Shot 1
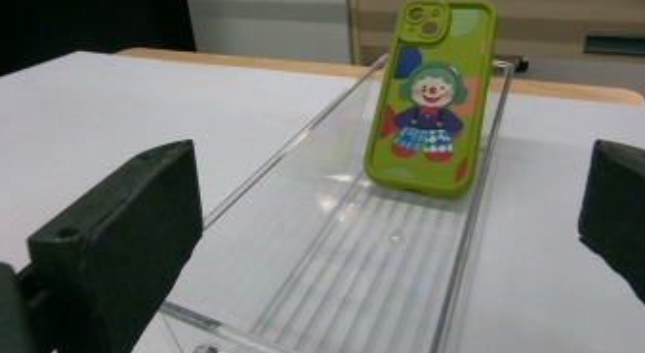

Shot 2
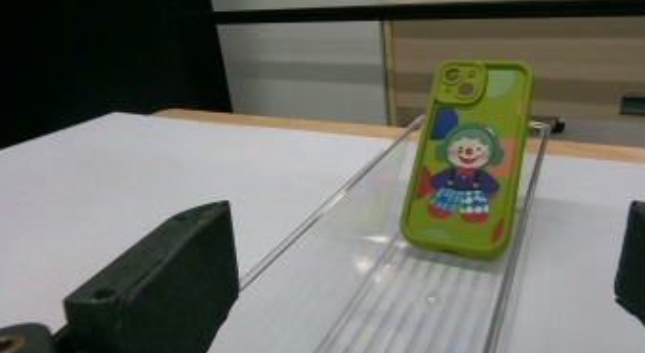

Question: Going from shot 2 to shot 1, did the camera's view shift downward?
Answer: yes

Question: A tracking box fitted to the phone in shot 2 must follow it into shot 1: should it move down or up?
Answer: up

